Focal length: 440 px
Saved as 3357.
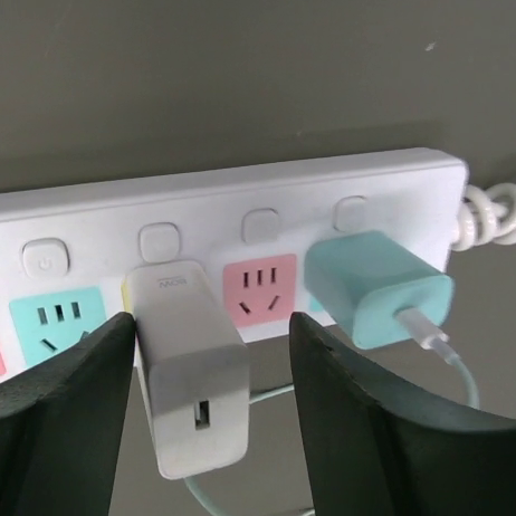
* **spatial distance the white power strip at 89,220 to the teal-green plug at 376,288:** 10.7 centimeters
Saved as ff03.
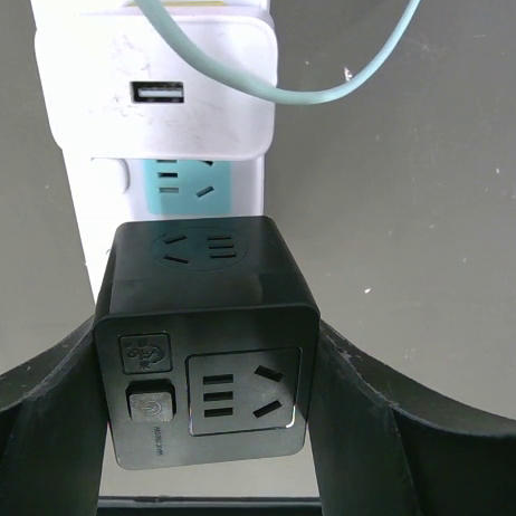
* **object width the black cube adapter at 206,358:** 5.6 centimeters
